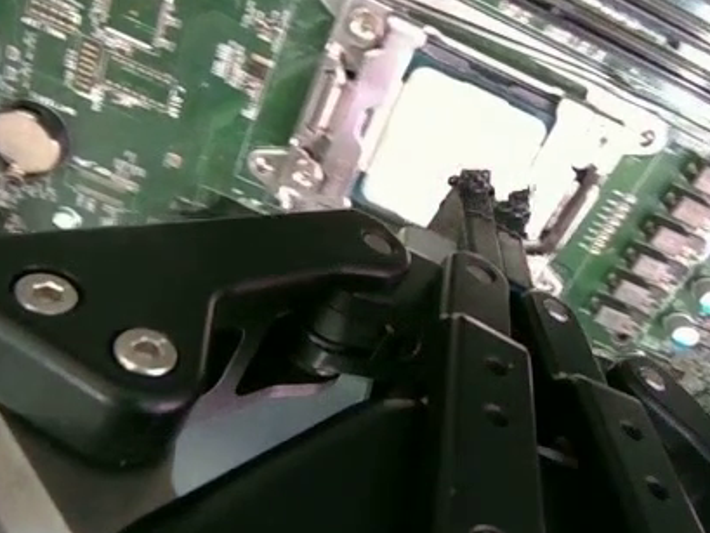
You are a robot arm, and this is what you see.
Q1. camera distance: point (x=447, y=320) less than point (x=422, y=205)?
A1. yes

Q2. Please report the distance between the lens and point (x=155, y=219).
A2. 22.4 cm

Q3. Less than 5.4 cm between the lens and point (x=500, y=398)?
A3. no

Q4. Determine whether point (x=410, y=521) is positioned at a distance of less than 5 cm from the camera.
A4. no

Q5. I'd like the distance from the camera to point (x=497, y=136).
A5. 18.2 cm

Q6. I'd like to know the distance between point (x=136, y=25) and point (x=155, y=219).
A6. 6.0 cm

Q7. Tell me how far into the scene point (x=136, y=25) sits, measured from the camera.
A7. 19.1 cm

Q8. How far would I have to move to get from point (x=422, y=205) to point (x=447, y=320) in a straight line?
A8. 10.1 cm

